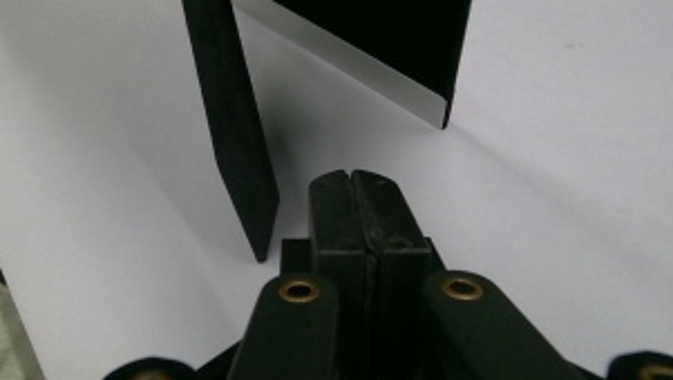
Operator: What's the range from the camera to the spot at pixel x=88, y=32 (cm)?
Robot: About 23.6 cm from the camera.
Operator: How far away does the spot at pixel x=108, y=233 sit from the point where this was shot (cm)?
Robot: The camera is 18.9 cm from the spot at pixel x=108, y=233.
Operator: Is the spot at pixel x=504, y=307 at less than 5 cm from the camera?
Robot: nope
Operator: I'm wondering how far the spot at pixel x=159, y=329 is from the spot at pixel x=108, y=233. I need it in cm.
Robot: Estimated: 4.5 cm.
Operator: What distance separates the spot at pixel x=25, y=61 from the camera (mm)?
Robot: 227 mm from the camera.
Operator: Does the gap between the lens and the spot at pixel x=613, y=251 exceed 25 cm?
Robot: nope
